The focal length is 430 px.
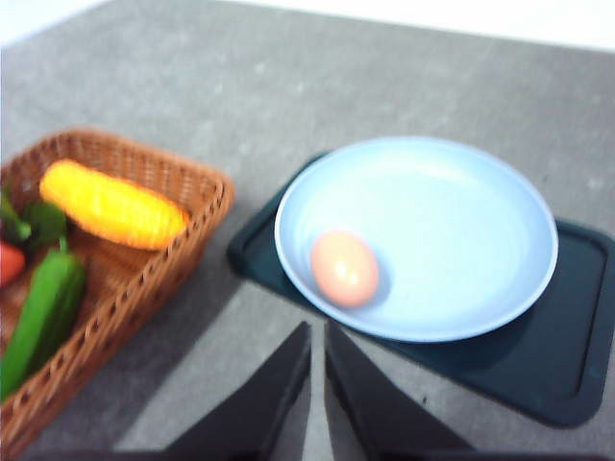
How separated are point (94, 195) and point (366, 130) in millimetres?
274

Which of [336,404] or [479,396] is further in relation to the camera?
[479,396]

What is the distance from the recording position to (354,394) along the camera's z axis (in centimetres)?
8.2

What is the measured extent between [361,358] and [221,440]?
39 mm

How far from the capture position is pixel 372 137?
0.46 m

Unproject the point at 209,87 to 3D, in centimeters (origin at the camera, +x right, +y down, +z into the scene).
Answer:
(-13.7, -18.1, 55.8)

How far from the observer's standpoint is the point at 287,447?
0.08 meters

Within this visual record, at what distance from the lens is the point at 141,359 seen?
11.40 inches

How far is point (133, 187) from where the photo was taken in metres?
0.33

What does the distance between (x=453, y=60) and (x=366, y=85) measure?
12.7cm

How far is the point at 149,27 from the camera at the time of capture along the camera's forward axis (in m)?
0.72

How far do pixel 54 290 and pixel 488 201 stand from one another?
32.0cm

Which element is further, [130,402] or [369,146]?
[369,146]

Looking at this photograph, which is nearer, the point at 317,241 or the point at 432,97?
the point at 317,241

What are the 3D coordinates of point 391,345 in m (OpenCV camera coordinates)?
(0.049, 0.075, 0.280)

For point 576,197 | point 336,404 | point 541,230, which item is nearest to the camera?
point 336,404

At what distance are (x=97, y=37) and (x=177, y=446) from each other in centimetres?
78.9

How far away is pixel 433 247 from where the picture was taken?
0.33 metres

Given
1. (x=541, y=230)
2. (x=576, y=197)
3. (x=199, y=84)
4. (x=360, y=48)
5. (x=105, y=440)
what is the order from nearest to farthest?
(x=105, y=440), (x=541, y=230), (x=576, y=197), (x=199, y=84), (x=360, y=48)

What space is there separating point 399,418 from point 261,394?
0.03m

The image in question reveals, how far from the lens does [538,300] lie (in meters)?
0.30

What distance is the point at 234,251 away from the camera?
1.125 feet

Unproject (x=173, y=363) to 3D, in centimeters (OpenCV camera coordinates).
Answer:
(-9.4, 8.8, 28.7)
